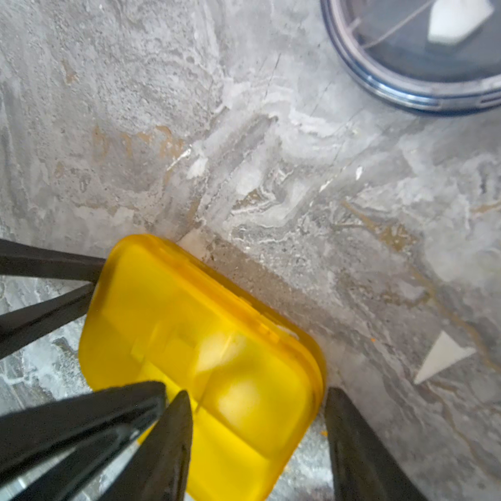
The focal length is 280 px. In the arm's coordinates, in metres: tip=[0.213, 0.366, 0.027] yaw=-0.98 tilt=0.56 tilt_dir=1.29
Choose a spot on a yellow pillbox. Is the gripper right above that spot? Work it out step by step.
Yellow pillbox: pixel (209, 347)
Where the gripper would land: (265, 406)
Gap right in the image ~ -0.021 m
Gap up in the image ~ 0.017 m
Image right, in the arm's axes = (cos(yaw), sin(yaw)) = (cos(-0.98), sin(-0.98)) = (0.557, -0.830)
Image up, in the arm's axes = (-sin(yaw), cos(yaw)) = (0.830, 0.557)
Move = gap right * image right + gap up * image up = -0.021 * (0.557, -0.830) + 0.017 * (0.830, 0.557) = (0.002, 0.027) m
Goal = tip + move = (0.213, 0.366) + (0.002, 0.027) = (0.215, 0.393) m
Length of the move = sqrt(0.002**2 + 0.027**2) = 0.027 m
Lined up (within 0.02 m)? 0.027 >= 0.02, so no
